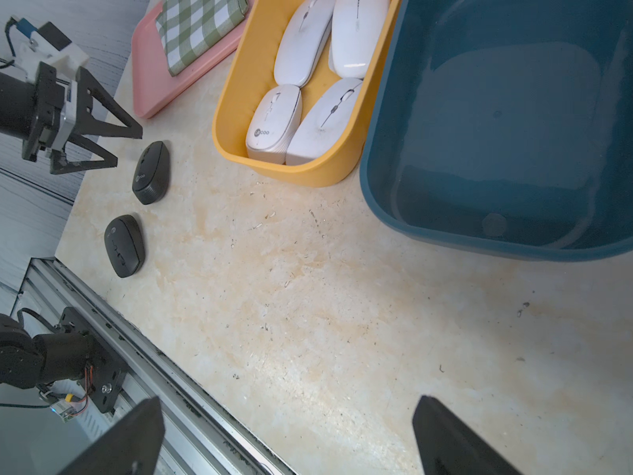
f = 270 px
Prompt: I'm trying to figure out if the spot at pixel (x=29, y=97) or the spot at pixel (x=187, y=19) is closer to the camera. Which?
Response: The spot at pixel (x=29, y=97).

Prompt: Now determine: the spot at pixel (x=586, y=392) or the spot at pixel (x=571, y=124), which is farther from the camera?
Response: The spot at pixel (x=571, y=124).

Prompt: The spot at pixel (x=99, y=416) and the spot at pixel (x=457, y=125): which of them is farther from the lens?
Response: The spot at pixel (x=99, y=416).

Prompt: The spot at pixel (x=132, y=47): more than 100 cm from the lens or not?
Response: No.

Prompt: Checking: how far is the spot at pixel (x=132, y=47) from the spot at pixel (x=99, y=416)? Roughly is fine.
Response: 57 cm.

